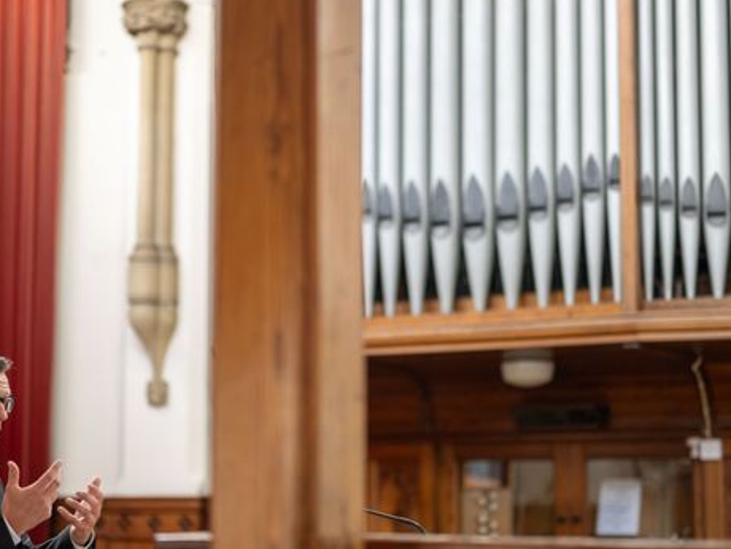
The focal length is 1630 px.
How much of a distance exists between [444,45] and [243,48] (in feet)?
13.0

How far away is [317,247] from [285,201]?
93 mm

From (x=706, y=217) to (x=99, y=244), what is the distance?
2.75m

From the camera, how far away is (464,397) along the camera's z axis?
279 inches

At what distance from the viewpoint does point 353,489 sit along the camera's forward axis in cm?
279

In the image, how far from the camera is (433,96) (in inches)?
262

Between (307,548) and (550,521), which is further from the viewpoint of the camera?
(550,521)

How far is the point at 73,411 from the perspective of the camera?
723 centimetres

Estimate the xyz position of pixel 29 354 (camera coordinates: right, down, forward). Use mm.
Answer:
(-1467, 347, 7113)

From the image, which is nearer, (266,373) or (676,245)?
(266,373)

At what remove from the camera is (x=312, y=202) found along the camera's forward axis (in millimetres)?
2690

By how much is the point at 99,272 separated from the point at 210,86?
97cm

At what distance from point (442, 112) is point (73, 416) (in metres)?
2.14

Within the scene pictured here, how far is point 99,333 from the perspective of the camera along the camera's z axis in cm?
726

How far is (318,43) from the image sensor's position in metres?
2.75

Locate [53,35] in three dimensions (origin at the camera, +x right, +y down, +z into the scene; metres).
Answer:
(-1.40, -1.07, 7.32)

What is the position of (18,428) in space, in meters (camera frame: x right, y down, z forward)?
(-1.50, 0.66, 7.02)

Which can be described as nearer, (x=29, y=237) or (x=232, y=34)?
(x=232, y=34)

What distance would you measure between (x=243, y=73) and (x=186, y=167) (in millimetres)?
4506

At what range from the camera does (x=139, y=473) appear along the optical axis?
700 centimetres

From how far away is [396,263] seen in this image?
6.52 meters
